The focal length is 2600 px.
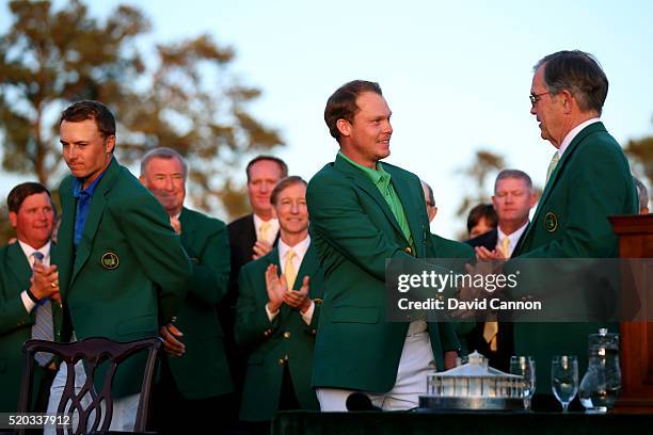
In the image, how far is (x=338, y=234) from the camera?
34.0ft

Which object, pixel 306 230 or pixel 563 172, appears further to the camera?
pixel 306 230

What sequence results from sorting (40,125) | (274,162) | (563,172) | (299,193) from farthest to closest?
(40,125), (274,162), (299,193), (563,172)

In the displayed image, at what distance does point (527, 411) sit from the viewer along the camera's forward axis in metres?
7.68

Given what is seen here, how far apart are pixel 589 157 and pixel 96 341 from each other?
6.70ft

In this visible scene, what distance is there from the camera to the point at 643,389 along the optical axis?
809 centimetres

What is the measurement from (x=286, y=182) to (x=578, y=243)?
6.27 m

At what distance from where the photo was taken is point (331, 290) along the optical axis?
10602 mm

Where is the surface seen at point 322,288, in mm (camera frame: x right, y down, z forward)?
(-22, 415, 15211)

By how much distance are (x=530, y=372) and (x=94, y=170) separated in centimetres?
398

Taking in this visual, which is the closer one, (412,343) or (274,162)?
(412,343)

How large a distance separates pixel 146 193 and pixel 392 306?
2.00m

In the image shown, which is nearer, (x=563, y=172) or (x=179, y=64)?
(x=563, y=172)

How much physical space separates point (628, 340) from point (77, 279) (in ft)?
13.5

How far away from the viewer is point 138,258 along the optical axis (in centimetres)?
1183

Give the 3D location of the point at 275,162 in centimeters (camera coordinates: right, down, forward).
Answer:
(-36, -39, 1837)

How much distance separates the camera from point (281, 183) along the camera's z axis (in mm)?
15844

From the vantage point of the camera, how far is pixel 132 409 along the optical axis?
1173 cm

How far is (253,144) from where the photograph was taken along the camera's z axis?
4837 centimetres

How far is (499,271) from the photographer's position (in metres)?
10.1

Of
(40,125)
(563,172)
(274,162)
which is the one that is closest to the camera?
(563,172)

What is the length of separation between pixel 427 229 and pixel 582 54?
118 cm

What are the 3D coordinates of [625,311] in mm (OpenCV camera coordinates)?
(964, 304, 8375)
